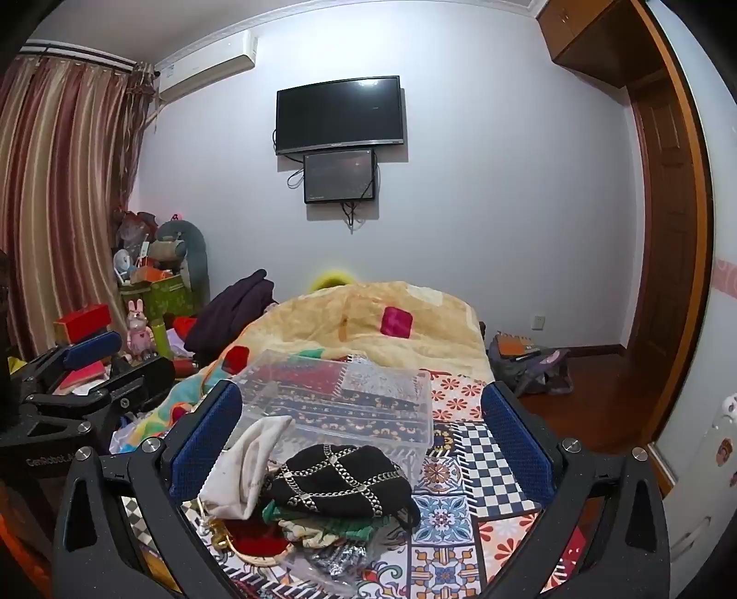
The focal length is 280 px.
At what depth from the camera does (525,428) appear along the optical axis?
76 mm

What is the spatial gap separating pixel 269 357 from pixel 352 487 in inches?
10.81

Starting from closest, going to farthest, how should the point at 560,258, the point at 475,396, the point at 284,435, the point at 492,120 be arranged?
the point at 284,435 < the point at 475,396 < the point at 492,120 < the point at 560,258

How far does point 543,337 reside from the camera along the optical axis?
1568 millimetres

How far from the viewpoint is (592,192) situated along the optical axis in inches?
48.82

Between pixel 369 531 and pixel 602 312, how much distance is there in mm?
2110

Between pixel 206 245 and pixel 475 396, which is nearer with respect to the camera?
pixel 475 396

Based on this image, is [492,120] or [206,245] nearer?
[492,120]

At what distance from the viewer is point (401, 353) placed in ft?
2.225

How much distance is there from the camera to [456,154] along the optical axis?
1.345 meters

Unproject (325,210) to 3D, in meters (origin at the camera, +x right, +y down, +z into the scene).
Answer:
(-0.196, -0.537, 1.547)

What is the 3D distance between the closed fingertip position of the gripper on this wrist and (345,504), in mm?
125

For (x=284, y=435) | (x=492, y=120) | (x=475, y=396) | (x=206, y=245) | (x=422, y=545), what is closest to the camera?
(x=422, y=545)

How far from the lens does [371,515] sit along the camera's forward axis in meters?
0.176

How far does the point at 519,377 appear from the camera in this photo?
1242mm

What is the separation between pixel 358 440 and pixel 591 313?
1987 mm

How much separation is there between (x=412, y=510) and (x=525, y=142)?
178.5 centimetres

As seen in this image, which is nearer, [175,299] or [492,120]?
[492,120]

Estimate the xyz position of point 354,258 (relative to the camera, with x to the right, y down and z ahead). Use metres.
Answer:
(-0.029, -0.267, 1.609)

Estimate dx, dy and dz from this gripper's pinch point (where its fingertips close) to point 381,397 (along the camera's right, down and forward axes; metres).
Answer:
(0.035, 0.123, 0.346)

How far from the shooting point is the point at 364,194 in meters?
1.418

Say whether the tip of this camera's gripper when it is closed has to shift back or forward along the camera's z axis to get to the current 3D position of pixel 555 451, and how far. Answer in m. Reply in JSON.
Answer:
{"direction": "back", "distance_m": 0.067}

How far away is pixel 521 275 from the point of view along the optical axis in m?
1.485

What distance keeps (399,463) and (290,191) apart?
1589 mm

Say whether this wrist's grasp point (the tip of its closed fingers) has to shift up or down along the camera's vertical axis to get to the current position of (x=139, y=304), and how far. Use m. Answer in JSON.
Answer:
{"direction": "up", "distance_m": 0.040}

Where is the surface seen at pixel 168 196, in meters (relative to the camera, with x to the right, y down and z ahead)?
(-1.404, -0.804, 1.634)

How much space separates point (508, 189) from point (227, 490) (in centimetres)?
171.1
